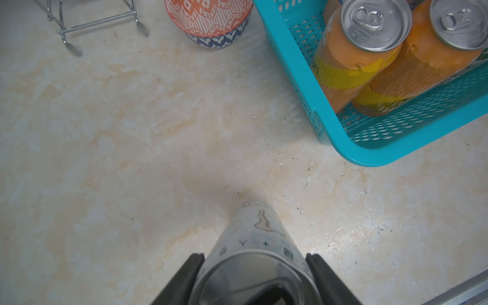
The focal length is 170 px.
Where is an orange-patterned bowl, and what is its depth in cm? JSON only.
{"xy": [212, 21], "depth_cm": 20.0}
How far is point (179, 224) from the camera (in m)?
0.233
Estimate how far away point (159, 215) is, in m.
0.236
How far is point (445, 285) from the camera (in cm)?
21.4
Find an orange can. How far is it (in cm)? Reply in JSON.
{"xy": [368, 27], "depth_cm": 13.4}
